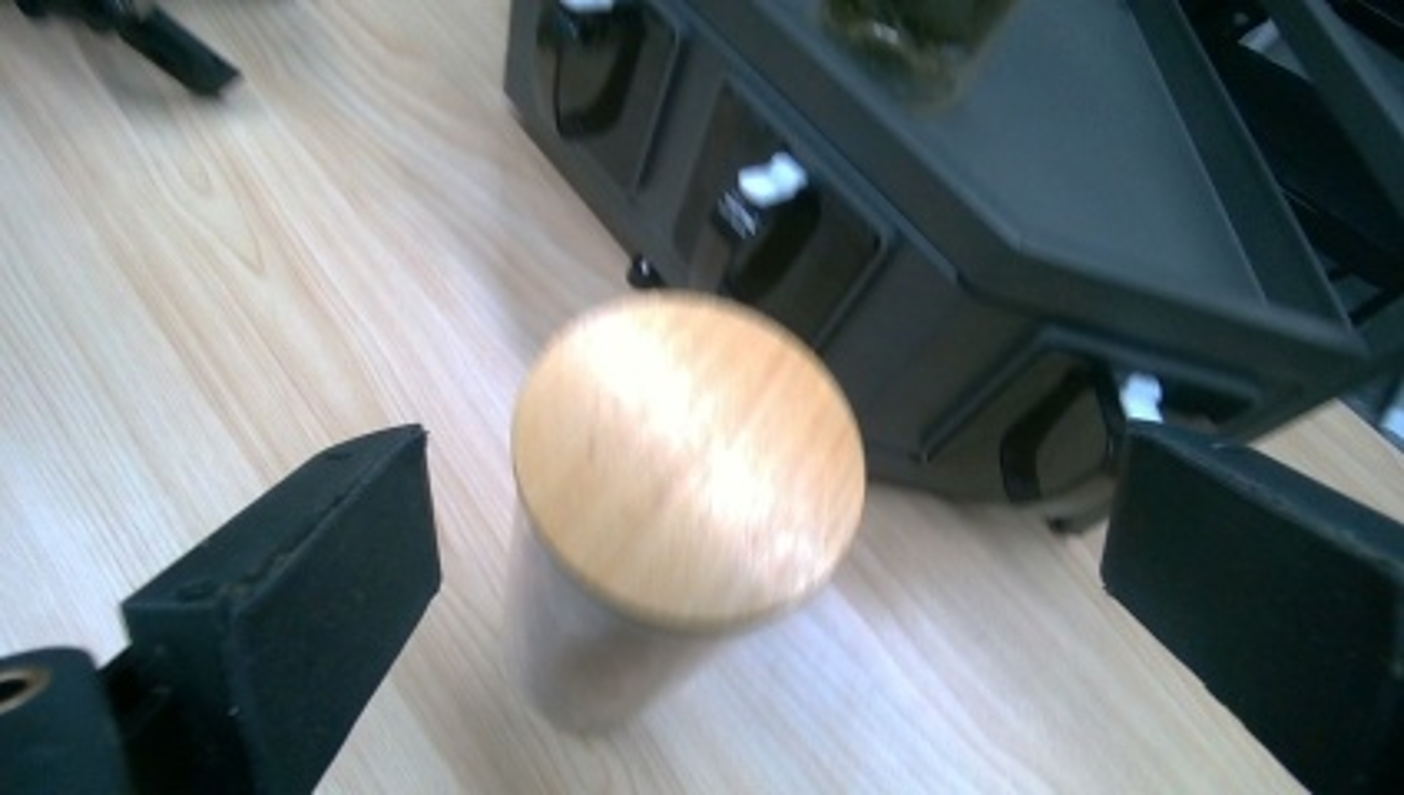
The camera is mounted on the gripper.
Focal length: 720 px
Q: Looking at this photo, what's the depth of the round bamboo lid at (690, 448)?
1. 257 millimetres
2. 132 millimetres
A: 2
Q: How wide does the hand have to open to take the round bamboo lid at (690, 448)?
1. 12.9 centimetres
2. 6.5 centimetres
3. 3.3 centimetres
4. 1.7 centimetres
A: 2
